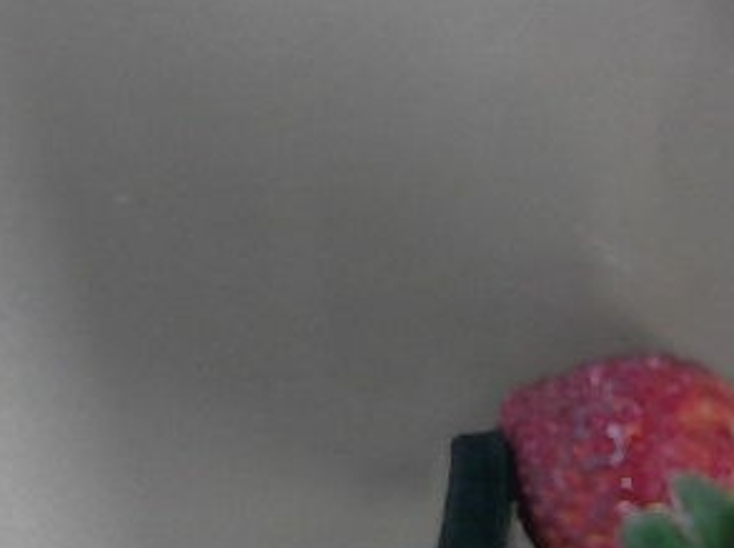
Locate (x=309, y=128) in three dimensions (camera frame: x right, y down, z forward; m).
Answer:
(-0.007, -0.018, 0.148)

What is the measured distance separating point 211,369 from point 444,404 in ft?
0.106

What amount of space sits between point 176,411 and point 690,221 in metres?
0.076

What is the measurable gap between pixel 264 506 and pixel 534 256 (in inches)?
2.24

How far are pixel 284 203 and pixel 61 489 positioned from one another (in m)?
0.059

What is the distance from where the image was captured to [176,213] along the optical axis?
0.157m

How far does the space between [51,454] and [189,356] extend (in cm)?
2.8

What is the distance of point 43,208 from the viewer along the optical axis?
160 mm

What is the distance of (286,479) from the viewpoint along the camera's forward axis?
0.563ft

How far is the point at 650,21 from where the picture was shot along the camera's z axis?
132 mm

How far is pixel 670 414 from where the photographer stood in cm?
13.4

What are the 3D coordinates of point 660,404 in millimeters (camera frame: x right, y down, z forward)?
(34, 15, 135)

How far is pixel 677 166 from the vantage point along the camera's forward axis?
14.0 cm

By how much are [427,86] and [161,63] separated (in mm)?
33

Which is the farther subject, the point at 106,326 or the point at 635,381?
the point at 106,326

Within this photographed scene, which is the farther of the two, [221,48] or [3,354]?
[3,354]

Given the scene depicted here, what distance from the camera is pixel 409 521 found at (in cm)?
16.9

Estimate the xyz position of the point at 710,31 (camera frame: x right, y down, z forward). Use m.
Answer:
(0.040, -0.028, 0.132)

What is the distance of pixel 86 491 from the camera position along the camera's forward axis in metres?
0.180

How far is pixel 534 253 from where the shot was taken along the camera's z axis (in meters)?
0.148
